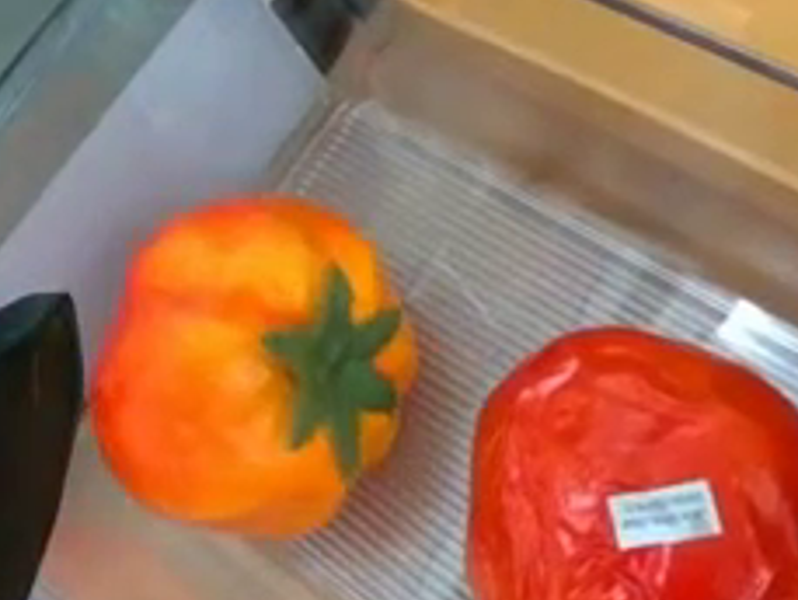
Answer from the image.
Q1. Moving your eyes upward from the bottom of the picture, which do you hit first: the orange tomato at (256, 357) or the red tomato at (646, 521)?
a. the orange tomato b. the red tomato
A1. b. the red tomato

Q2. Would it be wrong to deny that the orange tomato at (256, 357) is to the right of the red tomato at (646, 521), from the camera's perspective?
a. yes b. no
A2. b. no

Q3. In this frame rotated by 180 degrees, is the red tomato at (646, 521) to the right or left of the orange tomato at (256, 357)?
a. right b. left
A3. b. left

